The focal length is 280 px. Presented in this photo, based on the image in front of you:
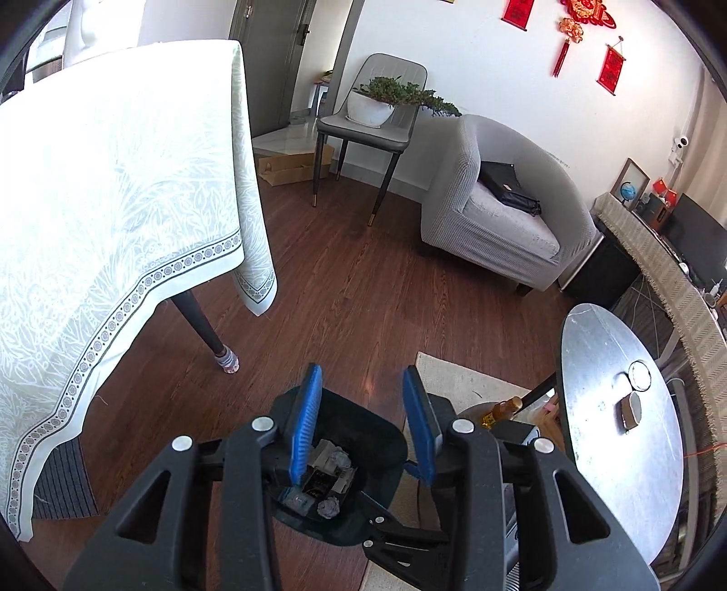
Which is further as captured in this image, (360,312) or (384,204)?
(384,204)

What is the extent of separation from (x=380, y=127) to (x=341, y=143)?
41.1 centimetres

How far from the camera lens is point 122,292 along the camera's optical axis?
20.6cm

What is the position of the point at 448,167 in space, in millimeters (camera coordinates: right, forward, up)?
(332, 943, 511)

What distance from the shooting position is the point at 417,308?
3.337 ft

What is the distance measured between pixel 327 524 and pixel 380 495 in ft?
0.65

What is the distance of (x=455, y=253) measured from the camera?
111.5cm

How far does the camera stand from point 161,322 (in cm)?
70.4

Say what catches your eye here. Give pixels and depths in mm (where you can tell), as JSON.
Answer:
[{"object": "plant", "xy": [390, 91], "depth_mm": 894}, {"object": "white cloth", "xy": [114, 191]}, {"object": "grey armchair", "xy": [509, 213], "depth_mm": 976}, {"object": "round metal side table", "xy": [623, 432]}]

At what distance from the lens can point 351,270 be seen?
1068 mm

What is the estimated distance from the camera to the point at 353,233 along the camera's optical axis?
48.48 inches

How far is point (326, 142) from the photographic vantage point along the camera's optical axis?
1.52m

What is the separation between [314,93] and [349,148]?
5.730 ft

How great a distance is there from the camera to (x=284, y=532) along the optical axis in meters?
0.45

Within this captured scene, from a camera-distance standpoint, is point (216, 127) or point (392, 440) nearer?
point (216, 127)

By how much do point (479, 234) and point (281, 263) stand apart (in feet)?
2.52

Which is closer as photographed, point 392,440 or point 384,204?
point 392,440

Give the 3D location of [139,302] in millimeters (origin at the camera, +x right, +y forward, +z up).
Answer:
(-242, 235, -2)
